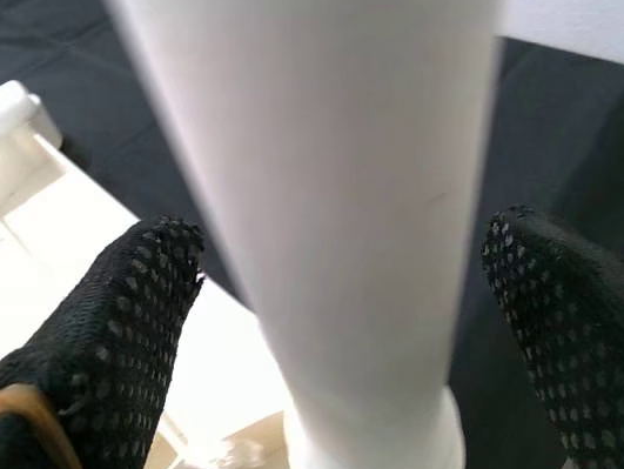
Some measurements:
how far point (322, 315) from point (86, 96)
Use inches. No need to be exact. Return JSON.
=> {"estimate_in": 15}
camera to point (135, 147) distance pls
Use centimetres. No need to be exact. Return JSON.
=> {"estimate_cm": 32}
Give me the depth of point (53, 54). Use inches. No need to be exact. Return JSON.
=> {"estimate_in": 18}
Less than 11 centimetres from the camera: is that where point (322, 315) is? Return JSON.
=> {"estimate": true}
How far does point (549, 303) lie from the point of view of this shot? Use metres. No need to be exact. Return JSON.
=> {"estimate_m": 0.08}
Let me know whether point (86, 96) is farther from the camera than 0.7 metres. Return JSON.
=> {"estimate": false}
